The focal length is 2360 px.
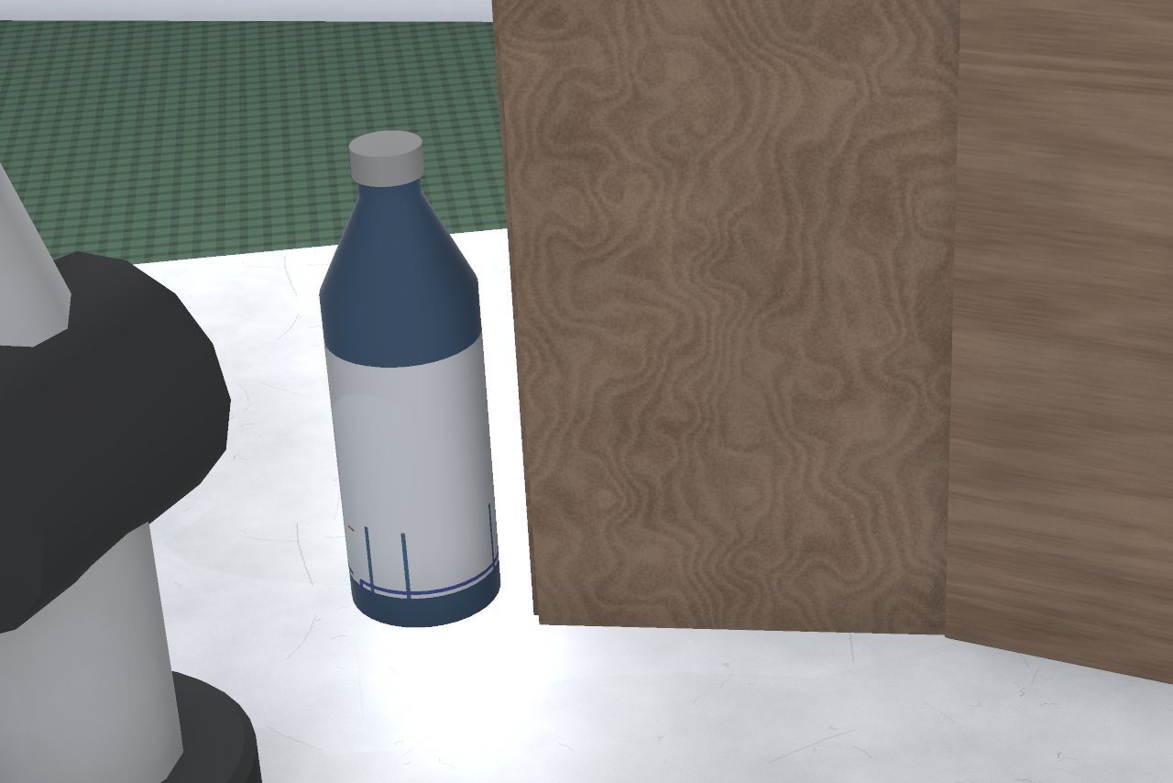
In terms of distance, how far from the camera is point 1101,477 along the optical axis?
0.933 m

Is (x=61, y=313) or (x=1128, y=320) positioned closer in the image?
(x=61, y=313)

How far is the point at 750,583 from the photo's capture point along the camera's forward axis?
1.005 metres

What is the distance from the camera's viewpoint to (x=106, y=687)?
2.773 feet

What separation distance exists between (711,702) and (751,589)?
0.061 m

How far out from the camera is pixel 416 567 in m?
1.017

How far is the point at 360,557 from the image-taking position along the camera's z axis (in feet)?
3.371

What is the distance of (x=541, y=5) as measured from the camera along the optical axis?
899 millimetres

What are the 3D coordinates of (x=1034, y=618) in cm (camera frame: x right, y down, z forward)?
(18.5, 9.4, 97.5)

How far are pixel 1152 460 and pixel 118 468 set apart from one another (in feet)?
1.303

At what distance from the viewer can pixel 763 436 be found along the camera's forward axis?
3.191ft

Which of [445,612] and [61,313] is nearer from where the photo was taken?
[61,313]

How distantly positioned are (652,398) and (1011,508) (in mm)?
153

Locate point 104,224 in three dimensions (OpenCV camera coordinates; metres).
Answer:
(-0.667, -0.231, 3.261)

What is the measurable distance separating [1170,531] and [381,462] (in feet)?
1.063

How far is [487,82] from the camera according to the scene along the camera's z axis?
3.705 m

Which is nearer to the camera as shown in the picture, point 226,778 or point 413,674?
point 226,778
